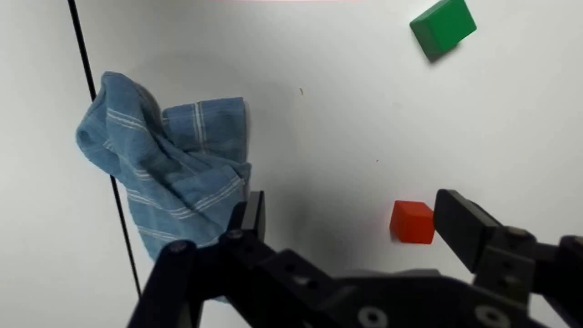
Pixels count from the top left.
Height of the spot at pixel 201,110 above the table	0.039 m
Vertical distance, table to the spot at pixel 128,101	0.070 m
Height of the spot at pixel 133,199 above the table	0.075 m
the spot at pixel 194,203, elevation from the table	0.073 m
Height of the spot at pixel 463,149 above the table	0.000 m
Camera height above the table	0.462 m
